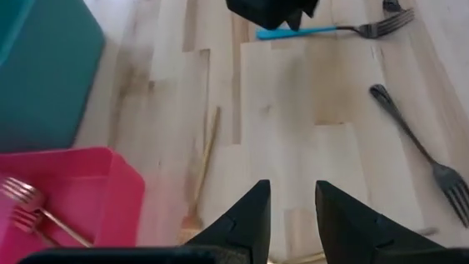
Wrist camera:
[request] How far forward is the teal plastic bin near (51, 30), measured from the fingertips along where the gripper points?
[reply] 24.1 cm
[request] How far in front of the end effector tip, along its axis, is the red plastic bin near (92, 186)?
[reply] 18.8 cm
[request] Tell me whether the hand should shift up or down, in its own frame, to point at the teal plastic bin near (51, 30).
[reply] Up
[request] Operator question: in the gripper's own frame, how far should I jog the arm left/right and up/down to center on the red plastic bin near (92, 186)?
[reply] 22.4 cm to the left; 10.2 cm down
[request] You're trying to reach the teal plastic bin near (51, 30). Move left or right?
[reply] Left
